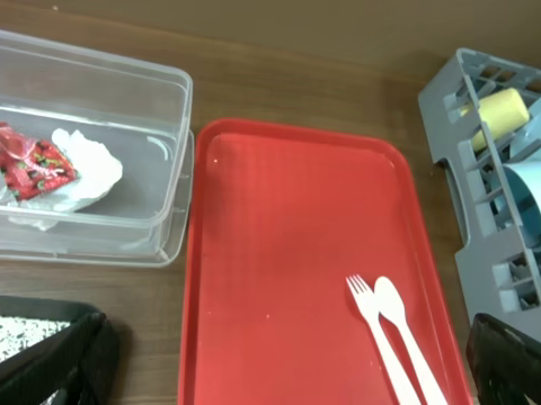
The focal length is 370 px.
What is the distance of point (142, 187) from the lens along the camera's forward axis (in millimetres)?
425

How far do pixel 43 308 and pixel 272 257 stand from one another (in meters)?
0.22

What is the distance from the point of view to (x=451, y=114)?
1.773 ft

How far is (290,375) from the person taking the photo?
0.35m

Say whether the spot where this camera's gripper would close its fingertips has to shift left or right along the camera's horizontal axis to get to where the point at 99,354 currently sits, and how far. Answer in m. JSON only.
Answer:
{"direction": "left", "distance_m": 0.046}

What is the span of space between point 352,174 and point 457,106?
0.666 feet

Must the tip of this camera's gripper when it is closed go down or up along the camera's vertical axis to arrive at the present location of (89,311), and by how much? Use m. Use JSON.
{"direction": "down", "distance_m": 0.062}

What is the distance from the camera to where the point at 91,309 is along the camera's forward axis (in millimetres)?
326

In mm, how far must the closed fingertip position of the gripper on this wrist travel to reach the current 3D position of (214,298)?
296

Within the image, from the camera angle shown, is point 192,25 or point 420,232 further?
point 192,25

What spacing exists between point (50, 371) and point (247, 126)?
440 mm

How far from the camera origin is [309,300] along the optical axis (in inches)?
15.66

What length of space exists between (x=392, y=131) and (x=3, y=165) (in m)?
0.51

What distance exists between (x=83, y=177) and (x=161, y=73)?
0.13 metres

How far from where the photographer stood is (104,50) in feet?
1.72

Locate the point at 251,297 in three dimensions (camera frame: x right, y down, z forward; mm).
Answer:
(-19, 100, 386)

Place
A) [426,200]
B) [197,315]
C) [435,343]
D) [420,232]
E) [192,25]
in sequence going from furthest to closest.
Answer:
[192,25] → [426,200] → [420,232] → [435,343] → [197,315]

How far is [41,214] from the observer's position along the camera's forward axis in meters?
0.29

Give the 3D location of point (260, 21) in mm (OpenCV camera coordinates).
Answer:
(-14, -280, 564)

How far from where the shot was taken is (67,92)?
0.43 meters

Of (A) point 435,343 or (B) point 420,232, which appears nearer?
(A) point 435,343

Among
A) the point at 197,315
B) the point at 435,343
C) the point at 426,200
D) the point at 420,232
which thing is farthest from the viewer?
the point at 426,200

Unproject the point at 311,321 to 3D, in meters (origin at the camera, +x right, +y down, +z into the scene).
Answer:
(0.045, 0.127, 0.387)

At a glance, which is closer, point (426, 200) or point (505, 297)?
point (505, 297)

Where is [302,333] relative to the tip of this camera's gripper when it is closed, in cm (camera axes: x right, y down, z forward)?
(2.9, 10.3, 28.3)

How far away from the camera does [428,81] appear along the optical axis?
26.30 inches
